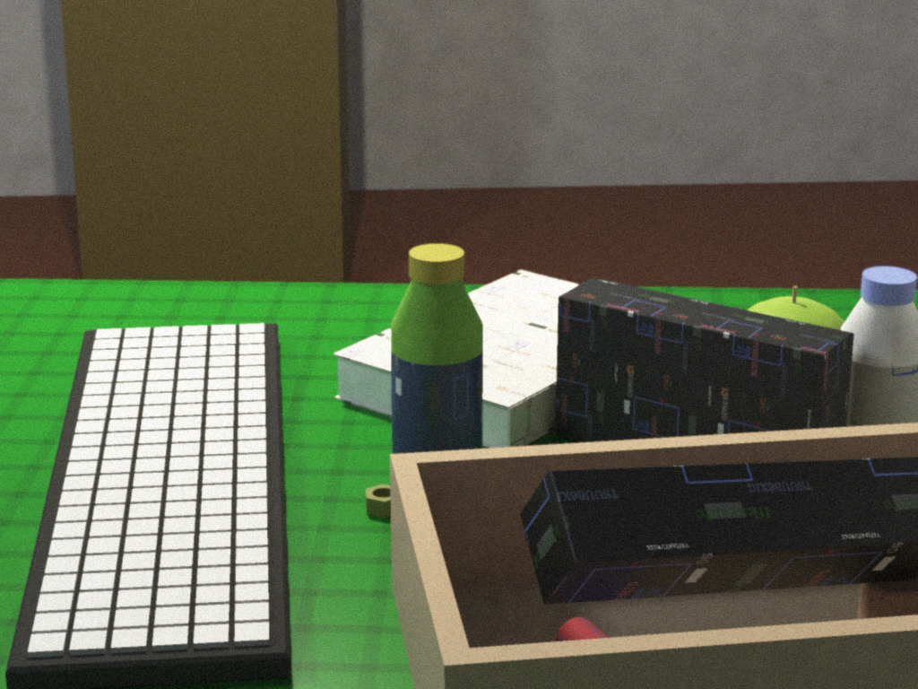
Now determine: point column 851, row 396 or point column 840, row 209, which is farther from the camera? Farther: point column 840, row 209
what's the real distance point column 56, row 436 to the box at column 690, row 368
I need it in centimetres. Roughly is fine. I get 38 cm.
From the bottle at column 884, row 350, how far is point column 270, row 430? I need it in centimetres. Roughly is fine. Looks like 36 cm.
